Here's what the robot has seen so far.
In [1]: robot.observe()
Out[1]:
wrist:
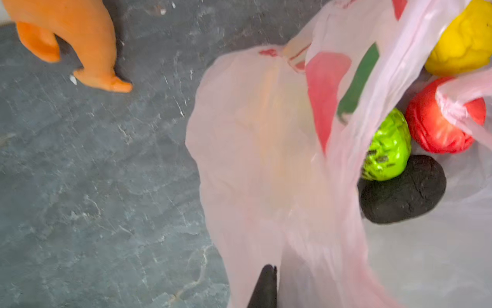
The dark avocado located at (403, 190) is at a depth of 24 cm.
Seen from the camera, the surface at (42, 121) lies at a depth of 35 cm.
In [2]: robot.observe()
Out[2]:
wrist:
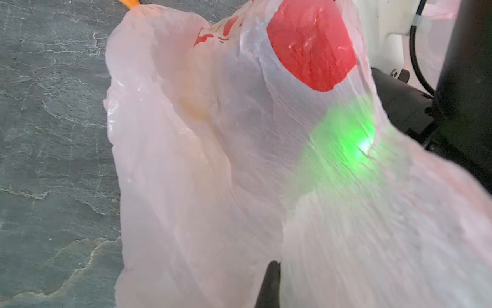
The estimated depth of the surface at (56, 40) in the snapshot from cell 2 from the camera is 24 cm.
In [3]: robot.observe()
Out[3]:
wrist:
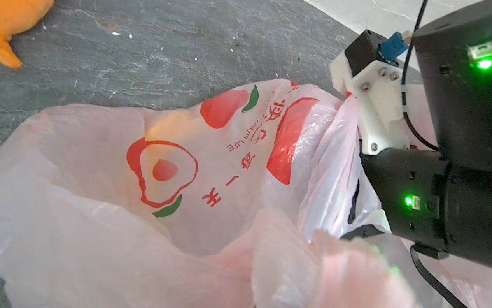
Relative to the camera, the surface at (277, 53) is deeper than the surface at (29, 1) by 16 cm.
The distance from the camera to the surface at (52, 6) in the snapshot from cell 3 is 29 cm.
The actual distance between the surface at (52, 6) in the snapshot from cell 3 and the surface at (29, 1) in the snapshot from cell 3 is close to 4 cm.
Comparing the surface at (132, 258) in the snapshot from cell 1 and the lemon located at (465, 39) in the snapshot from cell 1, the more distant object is the surface at (132, 258) in the snapshot from cell 1.
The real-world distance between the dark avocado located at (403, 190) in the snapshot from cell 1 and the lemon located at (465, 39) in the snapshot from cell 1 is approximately 14 cm.
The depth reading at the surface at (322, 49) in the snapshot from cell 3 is 46 cm.
